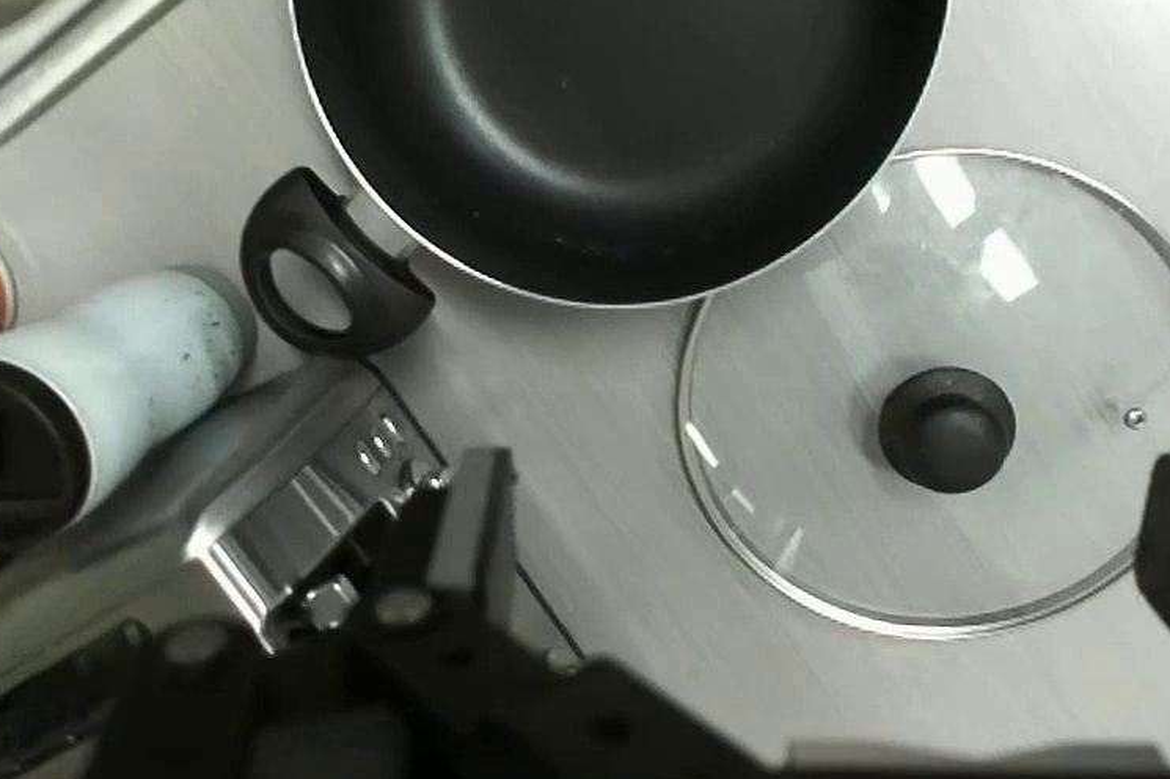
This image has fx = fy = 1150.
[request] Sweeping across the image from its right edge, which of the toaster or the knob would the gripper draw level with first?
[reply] the knob
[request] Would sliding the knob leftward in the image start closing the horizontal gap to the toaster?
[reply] yes
